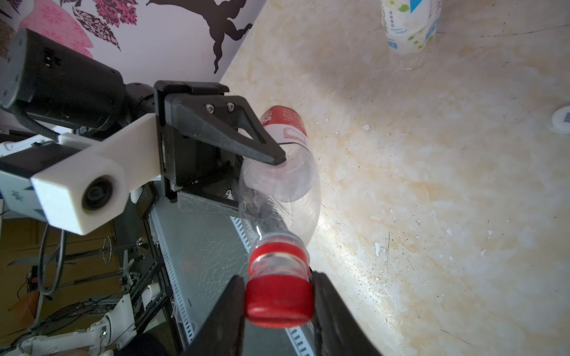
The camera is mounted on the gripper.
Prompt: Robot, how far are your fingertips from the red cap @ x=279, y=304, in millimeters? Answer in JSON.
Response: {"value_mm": 18}

